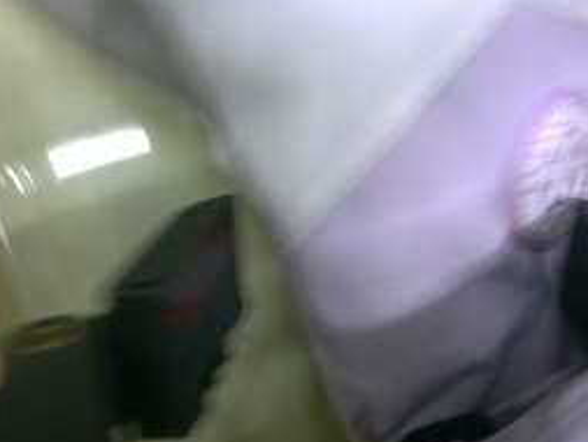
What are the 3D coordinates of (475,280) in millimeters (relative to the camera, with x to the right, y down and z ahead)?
(28, 9, 74)

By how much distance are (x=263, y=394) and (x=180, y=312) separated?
0.077 metres

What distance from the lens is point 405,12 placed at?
69 mm

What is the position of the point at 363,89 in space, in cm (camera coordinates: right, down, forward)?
(1.0, -1.8, 6.9)

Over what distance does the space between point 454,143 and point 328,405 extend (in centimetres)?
9.2

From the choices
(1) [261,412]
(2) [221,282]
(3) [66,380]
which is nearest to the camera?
(3) [66,380]

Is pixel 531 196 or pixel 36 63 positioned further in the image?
pixel 36 63

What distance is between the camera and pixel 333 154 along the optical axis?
70 mm

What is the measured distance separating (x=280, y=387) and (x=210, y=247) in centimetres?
7.1

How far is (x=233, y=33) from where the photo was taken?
67 mm

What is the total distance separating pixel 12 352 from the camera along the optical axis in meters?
0.066

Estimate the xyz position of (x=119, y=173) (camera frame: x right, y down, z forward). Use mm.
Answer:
(-47, -13, 146)

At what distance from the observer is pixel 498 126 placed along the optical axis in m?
0.074

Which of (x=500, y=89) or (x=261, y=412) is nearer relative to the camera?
(x=500, y=89)

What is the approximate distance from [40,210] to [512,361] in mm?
122

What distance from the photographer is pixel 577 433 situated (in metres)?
0.072

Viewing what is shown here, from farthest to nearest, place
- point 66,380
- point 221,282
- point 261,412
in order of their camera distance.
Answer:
point 261,412 → point 221,282 → point 66,380

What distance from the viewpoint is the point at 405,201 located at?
0.231 ft

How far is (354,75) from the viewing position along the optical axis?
2.71 inches

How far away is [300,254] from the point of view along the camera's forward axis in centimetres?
7.2

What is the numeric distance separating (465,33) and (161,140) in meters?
0.099

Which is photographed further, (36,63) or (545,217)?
(36,63)

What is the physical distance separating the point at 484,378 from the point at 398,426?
0.016 metres
